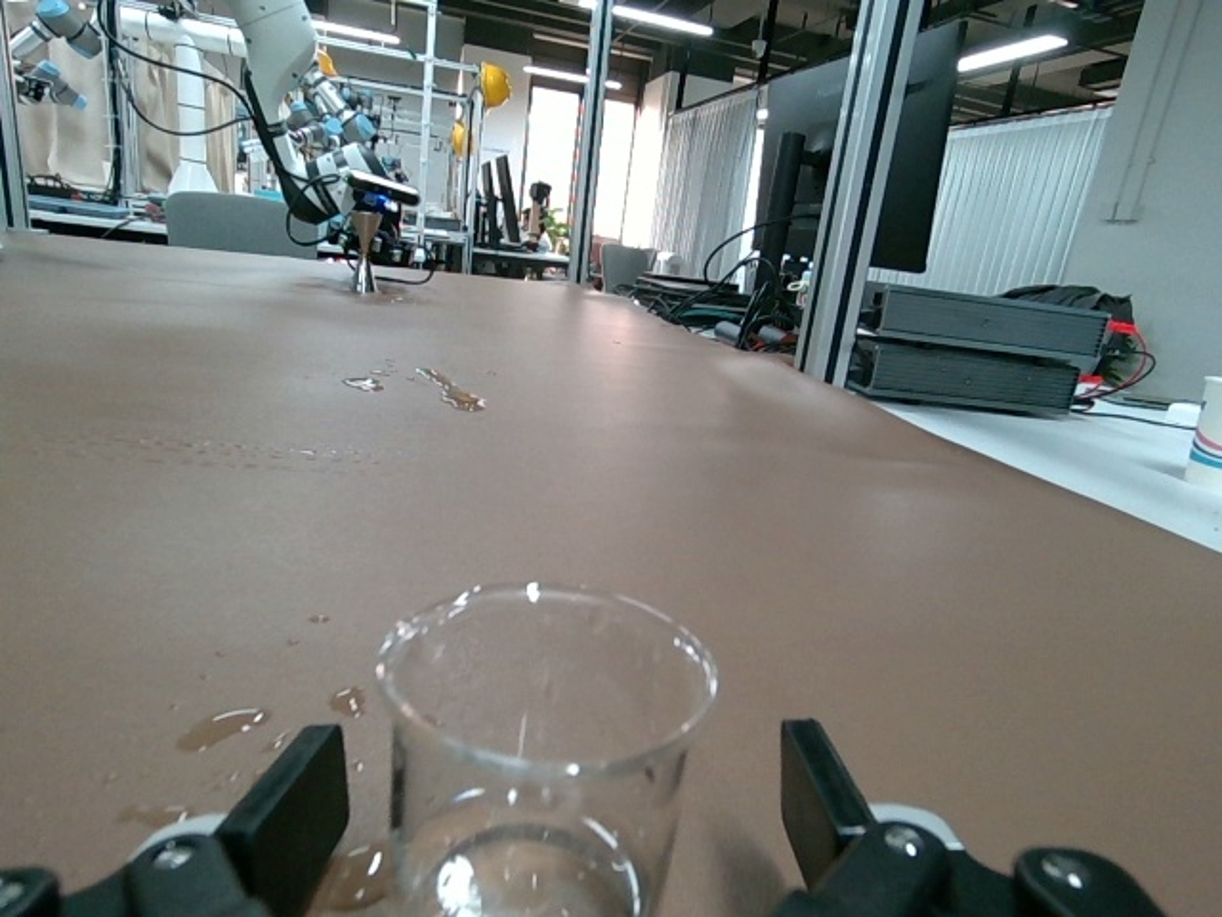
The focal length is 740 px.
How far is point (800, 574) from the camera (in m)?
0.305
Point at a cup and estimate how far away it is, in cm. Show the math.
Position in the image: (548, 705)
Opposite edges: (394, 749), (688, 749)
Size in pixels = 688 - 394 = 294 px
Physical size ≈ 7.3 cm
Depth = focal length · physical size / size in pixels = 740 · 7.3 / 294 = 18.4 cm
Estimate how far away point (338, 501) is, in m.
0.318
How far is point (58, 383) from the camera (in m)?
0.440
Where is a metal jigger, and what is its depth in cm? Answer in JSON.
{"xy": [367, 220], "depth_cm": 102.6}
